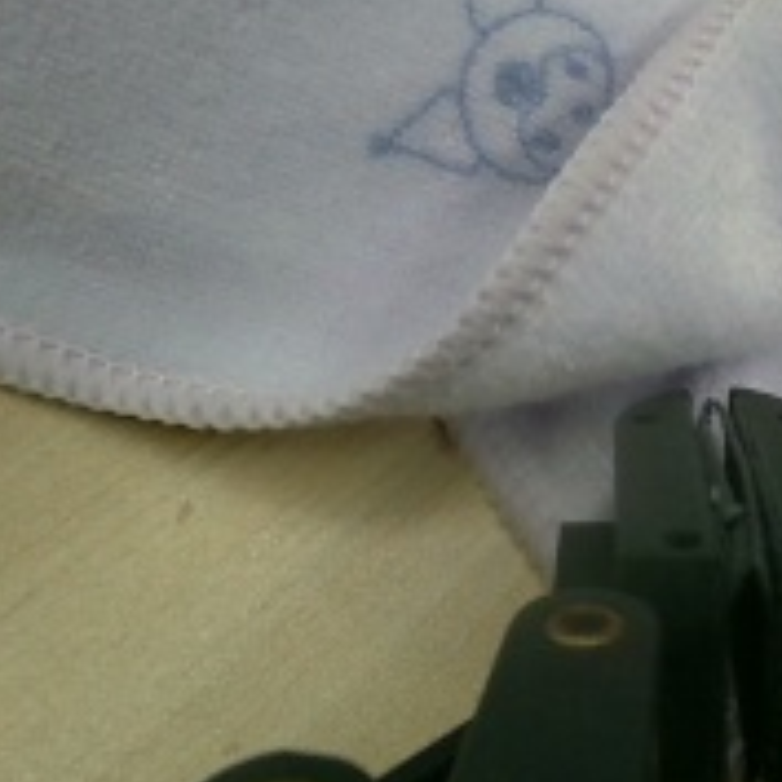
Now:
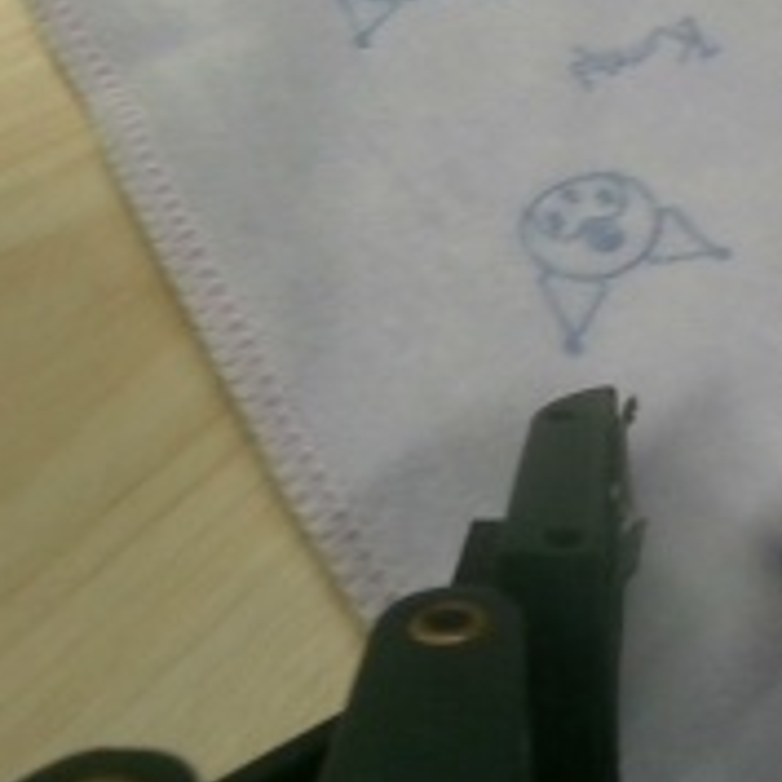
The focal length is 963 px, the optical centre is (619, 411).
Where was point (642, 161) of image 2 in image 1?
out of view
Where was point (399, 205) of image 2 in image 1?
out of view
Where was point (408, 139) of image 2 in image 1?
out of view
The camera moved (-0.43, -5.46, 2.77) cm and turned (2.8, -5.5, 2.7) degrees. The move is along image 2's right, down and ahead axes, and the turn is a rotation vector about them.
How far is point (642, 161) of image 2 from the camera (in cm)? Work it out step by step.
Same point in image 1: out of view, so can't triangulate
Depth by eye ≈ 14.0 cm
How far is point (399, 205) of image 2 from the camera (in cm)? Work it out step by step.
Same point in image 1: out of view, so can't triangulate
Depth by eye ≈ 12.2 cm
